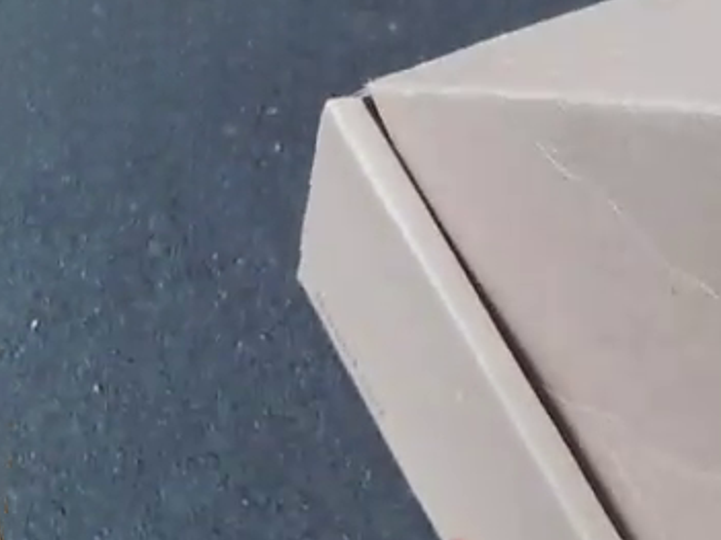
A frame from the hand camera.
**Question:** What depth does the camera see the surface at (138, 58) at?
**Answer:** 11.4 inches

**Question:** Work out how far the surface at (60, 25) is from the camera's viewpoint.
**Answer:** 11.4 inches

**Question:** I'd like to know the distance between the surface at (60, 25) and the surface at (325, 311).
**Answer:** 4.3 inches

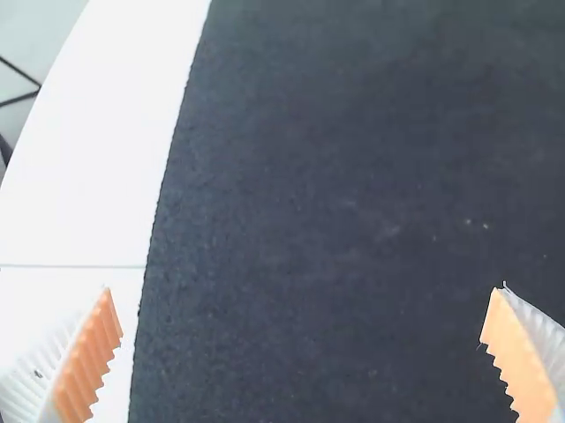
**Question:** What depth does the camera see the surface at (204, 225) at?
**Answer:** 17.3 inches

**Question:** Work out how far the surface at (331, 302) is from the camera's viewpoint.
**Answer:** 15.3 inches

**Question:** I'd like to know the distance between the surface at (6, 188) and the surface at (83, 25).
**Answer:** 13.3 inches

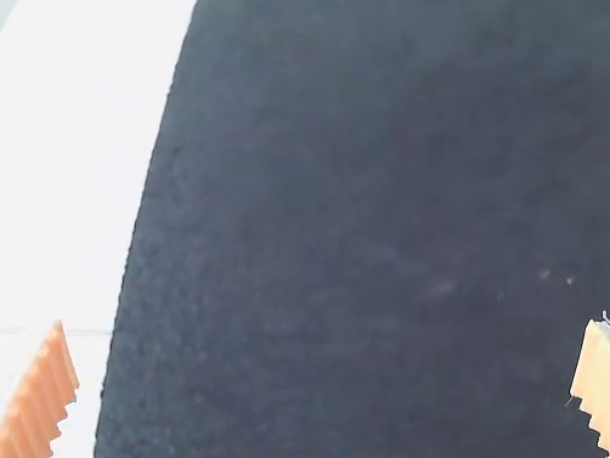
**Question:** What depth does the camera see the surface at (75, 180) at?
**Answer:** 21.4 inches

**Question:** Work out how far the surface at (512, 24) is from the camera's viewpoint.
**Answer:** 22.4 inches

**Question:** I'd like to know the distance between the surface at (459, 384) and the surface at (512, 24).
**Answer:** 13.8 inches

